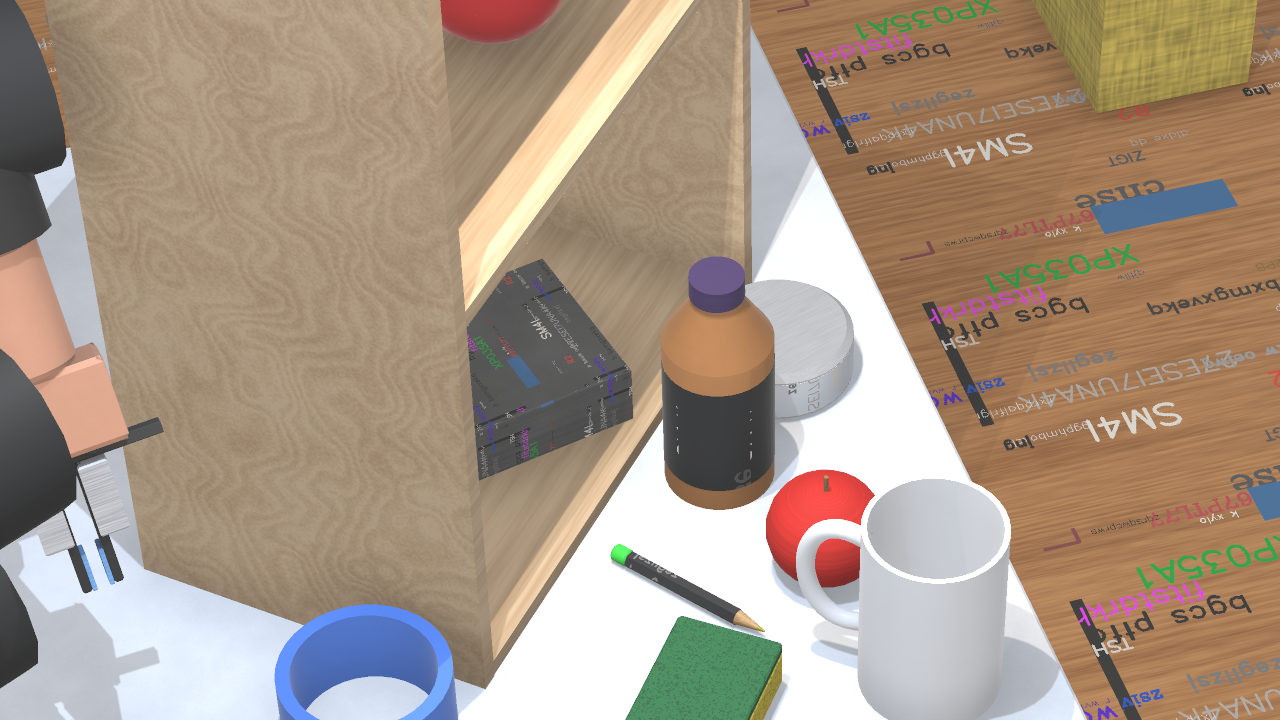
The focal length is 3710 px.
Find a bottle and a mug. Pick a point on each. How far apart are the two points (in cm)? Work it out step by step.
Bottle: pixel (718, 391), depth: about 196.6 cm
Mug: pixel (919, 620), depth: about 185.6 cm
Gap across the image: about 15.0 cm
Depth gap = 196.6 - 185.6 = 11.0 cm
Straight-line distance = sqrt(gap across the image^2 + depth gap^2) = sqrt(15.0^2 + 11.0^2) = 18.6 cm
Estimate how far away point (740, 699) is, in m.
1.893
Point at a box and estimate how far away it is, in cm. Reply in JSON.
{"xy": [540, 372], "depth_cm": 204.0}
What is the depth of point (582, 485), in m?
2.031
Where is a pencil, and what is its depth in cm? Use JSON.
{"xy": [682, 587], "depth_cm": 197.7}
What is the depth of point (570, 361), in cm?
204.6
